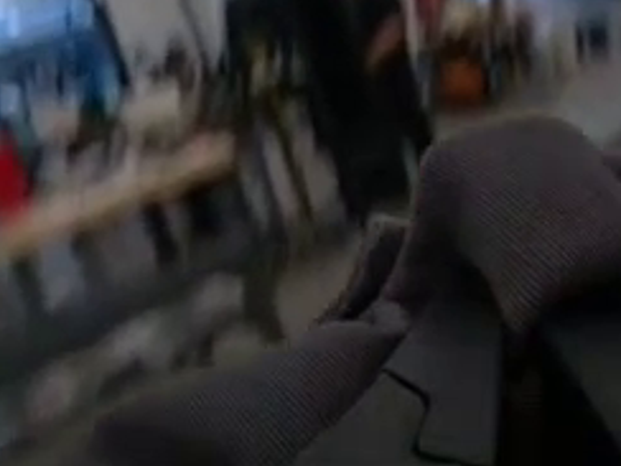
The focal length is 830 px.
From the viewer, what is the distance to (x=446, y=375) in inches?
2.91

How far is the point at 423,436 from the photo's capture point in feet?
0.210

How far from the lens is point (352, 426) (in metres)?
0.066

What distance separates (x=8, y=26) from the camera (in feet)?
15.439

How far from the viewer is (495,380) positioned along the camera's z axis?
0.074m

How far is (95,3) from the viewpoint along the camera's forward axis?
471.0 centimetres

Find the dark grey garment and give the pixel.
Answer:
(497, 248)
